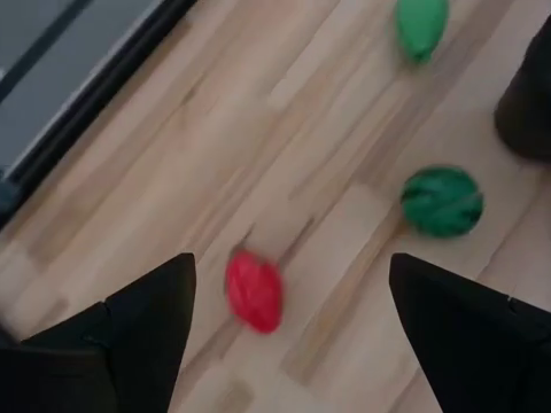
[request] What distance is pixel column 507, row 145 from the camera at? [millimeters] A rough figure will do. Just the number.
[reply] 347
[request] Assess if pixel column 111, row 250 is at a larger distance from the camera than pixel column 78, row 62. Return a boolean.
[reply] false
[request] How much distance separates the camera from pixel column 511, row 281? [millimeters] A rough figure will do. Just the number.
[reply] 326
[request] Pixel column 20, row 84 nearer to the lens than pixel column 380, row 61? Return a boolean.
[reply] false
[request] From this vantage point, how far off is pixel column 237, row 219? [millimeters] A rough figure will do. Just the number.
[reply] 348
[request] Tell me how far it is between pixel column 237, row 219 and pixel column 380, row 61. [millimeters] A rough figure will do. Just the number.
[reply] 213
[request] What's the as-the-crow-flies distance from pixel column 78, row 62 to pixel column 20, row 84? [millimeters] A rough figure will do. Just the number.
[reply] 231
